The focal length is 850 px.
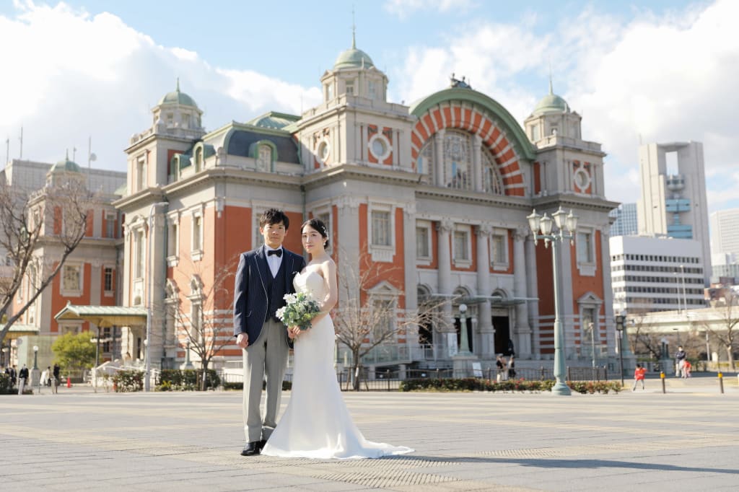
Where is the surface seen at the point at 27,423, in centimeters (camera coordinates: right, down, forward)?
(-544, 283, 1362)

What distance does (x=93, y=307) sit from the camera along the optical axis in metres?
48.9

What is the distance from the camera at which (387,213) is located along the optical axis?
46594 mm

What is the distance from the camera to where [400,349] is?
4475cm

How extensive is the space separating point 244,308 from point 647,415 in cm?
830

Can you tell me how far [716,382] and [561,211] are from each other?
16.7 metres

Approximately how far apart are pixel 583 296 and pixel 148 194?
2783 centimetres

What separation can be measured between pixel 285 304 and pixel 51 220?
58.4 metres

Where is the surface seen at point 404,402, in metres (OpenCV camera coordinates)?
(0.83, 3.70, 20.17)

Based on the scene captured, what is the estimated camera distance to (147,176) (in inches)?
2069

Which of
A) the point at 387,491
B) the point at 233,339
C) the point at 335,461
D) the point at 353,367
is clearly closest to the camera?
the point at 387,491

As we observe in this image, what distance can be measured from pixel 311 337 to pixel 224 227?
37.2 metres

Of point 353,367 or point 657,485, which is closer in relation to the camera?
point 657,485

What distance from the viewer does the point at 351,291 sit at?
43375 mm

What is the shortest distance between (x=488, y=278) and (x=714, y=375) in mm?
14297

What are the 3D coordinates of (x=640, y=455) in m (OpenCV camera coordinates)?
(2.64, 2.04, 8.32)

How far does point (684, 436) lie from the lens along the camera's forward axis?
10320mm

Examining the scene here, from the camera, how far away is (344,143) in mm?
44969

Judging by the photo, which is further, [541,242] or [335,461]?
[541,242]

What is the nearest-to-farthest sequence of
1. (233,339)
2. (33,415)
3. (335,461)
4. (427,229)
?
(335,461) → (33,415) → (233,339) → (427,229)

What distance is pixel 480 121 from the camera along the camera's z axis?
53.8 metres

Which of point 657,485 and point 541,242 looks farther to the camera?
point 541,242

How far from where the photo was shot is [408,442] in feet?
32.2
